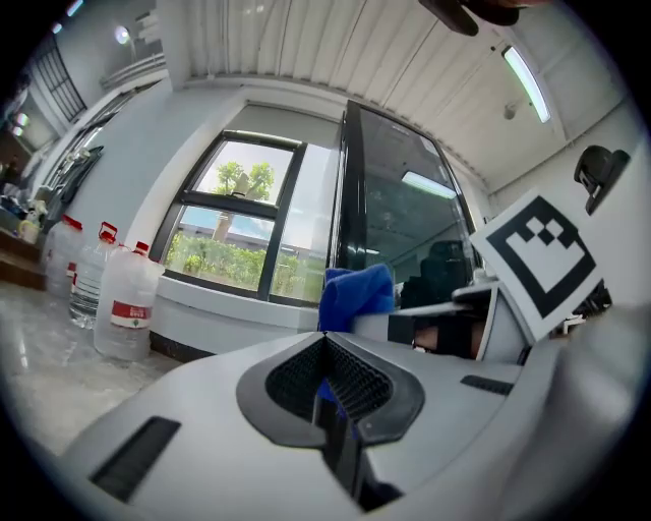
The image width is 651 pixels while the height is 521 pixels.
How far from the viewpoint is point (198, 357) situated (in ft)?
1.787

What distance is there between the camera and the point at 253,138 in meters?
1.293

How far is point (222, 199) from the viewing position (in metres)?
1.086

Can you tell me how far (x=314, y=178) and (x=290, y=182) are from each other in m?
0.250

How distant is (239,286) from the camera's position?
3.323ft

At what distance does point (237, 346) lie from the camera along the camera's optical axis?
0.615 metres

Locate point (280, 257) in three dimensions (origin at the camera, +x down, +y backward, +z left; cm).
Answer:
(0.0, -108.6, 31.1)

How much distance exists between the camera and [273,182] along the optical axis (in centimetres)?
126.2

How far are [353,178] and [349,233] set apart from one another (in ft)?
0.363

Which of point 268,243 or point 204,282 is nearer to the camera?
point 204,282

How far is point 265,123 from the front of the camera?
1335 mm

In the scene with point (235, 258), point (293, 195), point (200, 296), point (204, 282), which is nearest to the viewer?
point (200, 296)

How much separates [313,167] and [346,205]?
1428 millimetres

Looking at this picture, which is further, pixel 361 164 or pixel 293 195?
pixel 293 195

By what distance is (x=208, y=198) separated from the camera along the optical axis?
1.057 metres

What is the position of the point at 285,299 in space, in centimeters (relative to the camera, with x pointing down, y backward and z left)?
(28.7, -101.7, 26.1)

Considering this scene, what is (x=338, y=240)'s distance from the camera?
20.7 centimetres

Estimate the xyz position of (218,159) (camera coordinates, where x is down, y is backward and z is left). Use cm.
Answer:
(-97.4, -118.7, 103.6)

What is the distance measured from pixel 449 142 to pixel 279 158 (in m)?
2.696

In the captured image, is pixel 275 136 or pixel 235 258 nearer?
pixel 235 258

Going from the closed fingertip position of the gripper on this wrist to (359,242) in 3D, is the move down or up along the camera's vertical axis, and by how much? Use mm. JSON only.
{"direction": "up", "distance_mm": 75}

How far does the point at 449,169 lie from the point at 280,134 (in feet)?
5.333

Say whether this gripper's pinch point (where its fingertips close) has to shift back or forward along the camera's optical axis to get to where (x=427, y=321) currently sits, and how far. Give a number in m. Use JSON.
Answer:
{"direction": "back", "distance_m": 0.024}

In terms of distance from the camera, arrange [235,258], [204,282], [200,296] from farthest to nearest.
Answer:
[235,258]
[204,282]
[200,296]

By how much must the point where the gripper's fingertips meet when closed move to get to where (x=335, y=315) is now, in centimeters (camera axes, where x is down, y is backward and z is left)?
(-0.3, -1.8, -0.2)

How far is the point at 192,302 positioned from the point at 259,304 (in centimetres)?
34.4

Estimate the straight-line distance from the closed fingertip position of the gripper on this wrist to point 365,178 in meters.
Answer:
0.259
